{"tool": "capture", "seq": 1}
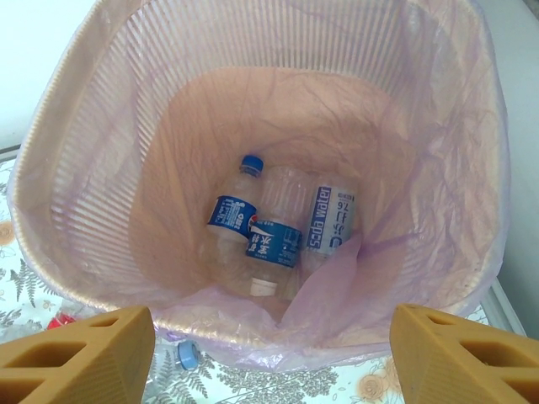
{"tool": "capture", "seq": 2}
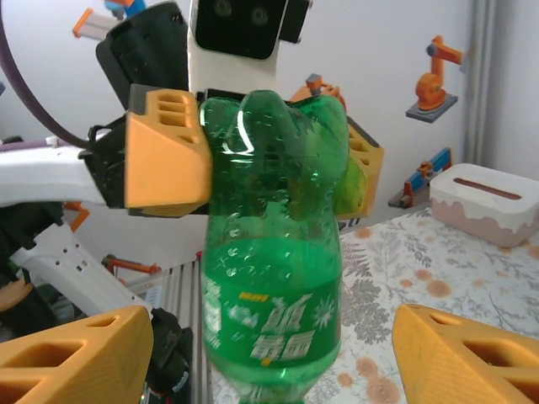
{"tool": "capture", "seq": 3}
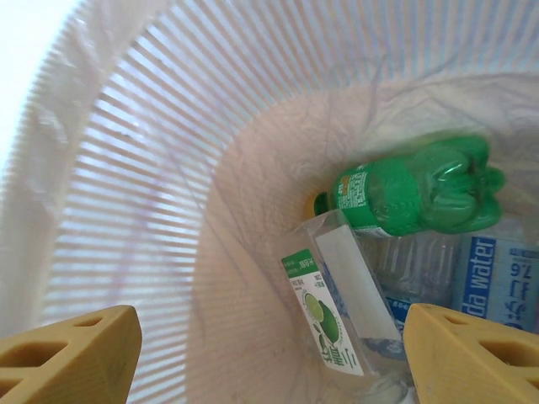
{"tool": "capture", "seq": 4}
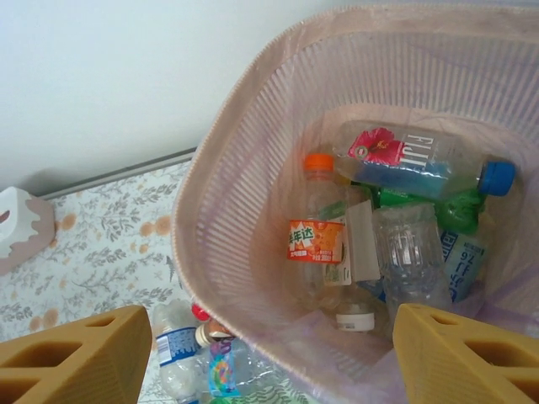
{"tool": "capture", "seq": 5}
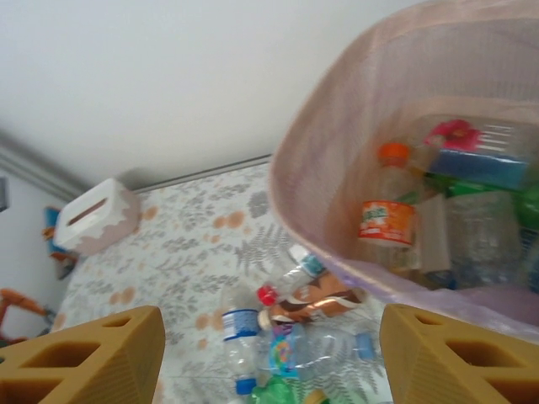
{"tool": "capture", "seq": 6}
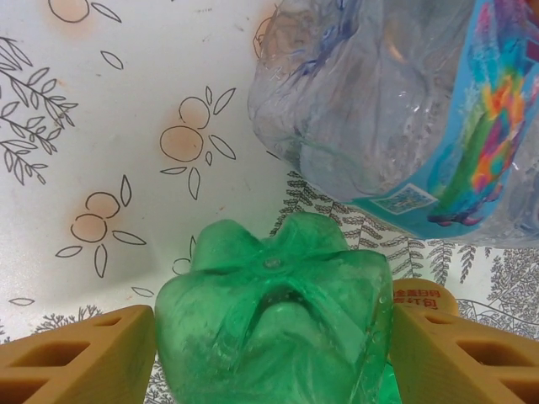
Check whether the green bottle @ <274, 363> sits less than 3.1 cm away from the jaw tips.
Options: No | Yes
Yes
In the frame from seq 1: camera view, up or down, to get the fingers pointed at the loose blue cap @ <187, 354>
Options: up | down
down
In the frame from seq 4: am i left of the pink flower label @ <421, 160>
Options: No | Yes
Yes
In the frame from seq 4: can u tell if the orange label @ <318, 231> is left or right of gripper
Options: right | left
right
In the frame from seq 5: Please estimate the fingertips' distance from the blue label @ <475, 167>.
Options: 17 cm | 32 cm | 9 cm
32 cm
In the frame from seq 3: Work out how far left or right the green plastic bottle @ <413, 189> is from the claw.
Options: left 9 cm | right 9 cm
right 9 cm
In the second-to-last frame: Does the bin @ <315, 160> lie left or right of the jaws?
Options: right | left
right
